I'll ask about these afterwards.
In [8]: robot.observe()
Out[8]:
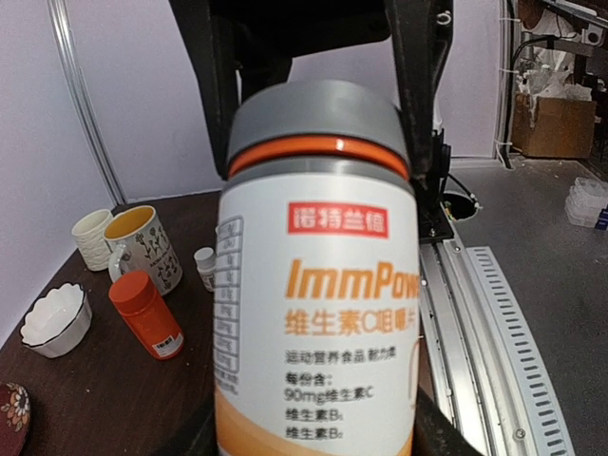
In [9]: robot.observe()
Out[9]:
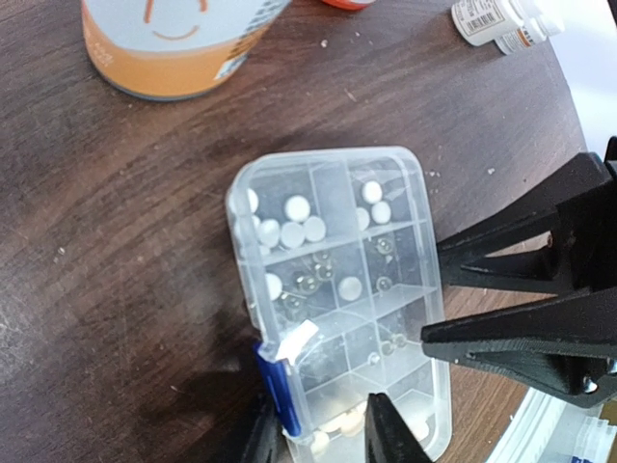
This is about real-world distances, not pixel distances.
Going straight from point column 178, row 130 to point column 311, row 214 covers 1.9 inches.
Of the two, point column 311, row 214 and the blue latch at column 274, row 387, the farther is point column 311, row 214.
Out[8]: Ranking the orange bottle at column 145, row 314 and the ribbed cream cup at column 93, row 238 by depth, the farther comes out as the ribbed cream cup.
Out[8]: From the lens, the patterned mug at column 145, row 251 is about 15.5 inches away.
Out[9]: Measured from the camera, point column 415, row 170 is 4.2 inches away.
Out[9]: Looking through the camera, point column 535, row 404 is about 8.6 inches away.
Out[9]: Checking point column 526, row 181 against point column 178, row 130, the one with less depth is point column 178, row 130.
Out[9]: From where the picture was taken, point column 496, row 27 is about 6.0 inches away.
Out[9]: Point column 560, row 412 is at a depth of 10.5 inches.
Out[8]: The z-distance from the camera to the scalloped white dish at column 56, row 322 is 15.7 inches.
